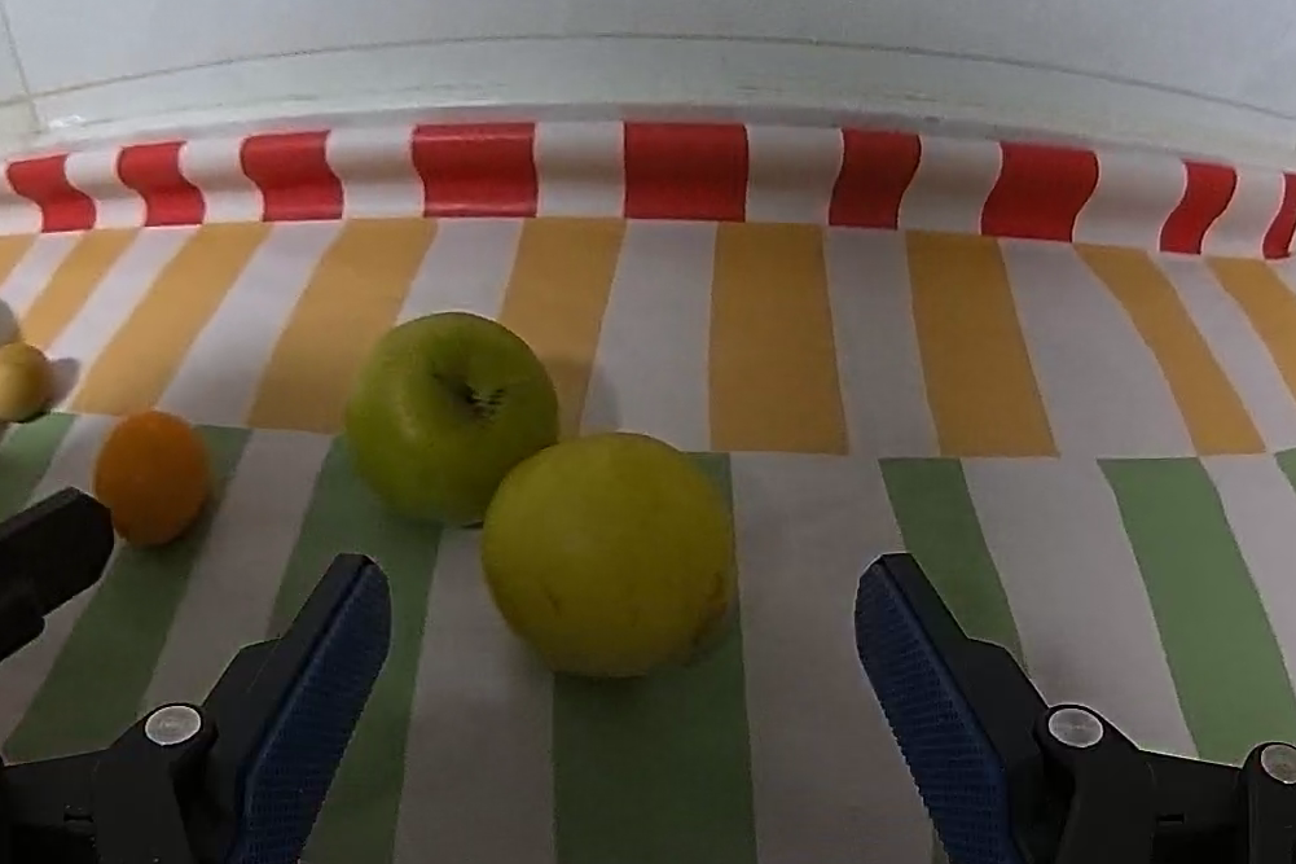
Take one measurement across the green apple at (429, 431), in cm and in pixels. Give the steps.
Physical span: about 4.9 cm
Edges: (373, 491), (519, 337)
Apparent span = sqrt((519 - 373)^2 + (491 - 337)^2) = 212 px
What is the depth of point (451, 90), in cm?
28.3
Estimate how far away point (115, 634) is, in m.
0.16
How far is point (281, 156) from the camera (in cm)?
27.6
